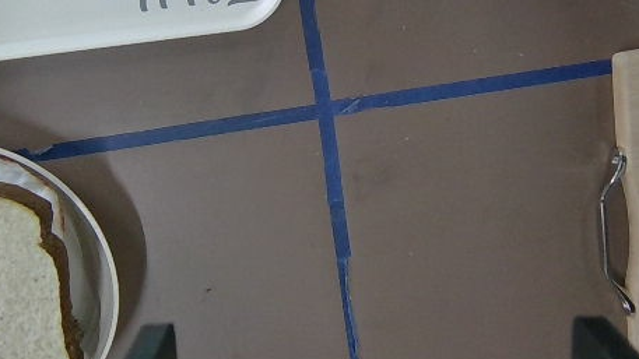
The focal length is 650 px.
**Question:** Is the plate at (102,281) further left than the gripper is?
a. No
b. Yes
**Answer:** b. Yes

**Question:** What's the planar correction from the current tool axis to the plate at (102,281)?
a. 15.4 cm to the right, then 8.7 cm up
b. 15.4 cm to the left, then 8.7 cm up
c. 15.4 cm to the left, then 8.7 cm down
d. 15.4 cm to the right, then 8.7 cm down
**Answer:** c. 15.4 cm to the left, then 8.7 cm down

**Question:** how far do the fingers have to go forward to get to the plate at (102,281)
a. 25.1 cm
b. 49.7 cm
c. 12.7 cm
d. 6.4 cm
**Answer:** a. 25.1 cm

